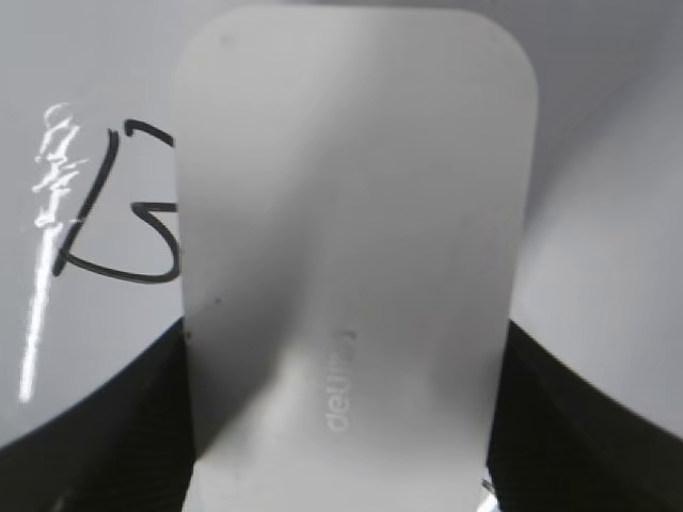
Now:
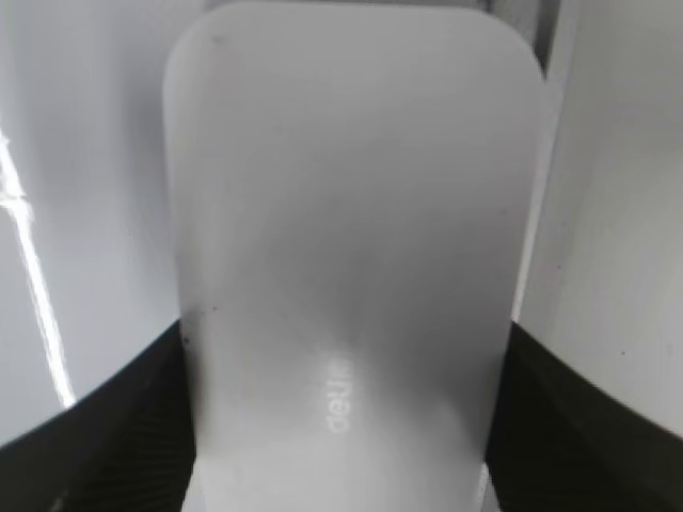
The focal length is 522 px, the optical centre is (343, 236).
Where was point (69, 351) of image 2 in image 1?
[655, 300]
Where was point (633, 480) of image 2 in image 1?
on the gripper
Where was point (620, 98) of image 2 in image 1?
out of view
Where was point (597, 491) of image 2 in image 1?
on the gripper
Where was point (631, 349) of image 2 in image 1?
out of view
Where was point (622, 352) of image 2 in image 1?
out of view
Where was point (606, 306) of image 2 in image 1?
out of view
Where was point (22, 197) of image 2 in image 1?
out of view
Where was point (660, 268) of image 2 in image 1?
out of view
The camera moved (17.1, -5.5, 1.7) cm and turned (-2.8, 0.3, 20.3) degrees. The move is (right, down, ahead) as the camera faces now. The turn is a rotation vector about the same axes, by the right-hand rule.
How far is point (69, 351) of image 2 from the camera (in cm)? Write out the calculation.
Same point in image 1: (655, 300)
Lens distortion: small
Without the rotation = (655, 300) rotated by (2.8, -0.3, -20.3) degrees = (650, 163)
Shift in x = 650 - 69 = 581 px
Pixels from centre = 650 - 343 = 307 px
Depth = (focal length * move right - pixels from centre * move ahead) / shift = (522 * 17.1 - 307 * 1.7) / 581 = (8926.2 - 521.9) / 581 = 8404.3 / 581 = 14.5 cm
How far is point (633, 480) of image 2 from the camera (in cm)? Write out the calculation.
Same point in image 1: it moves with the camera, so can't triangulate
Depth by eye ~ 6.0 cm
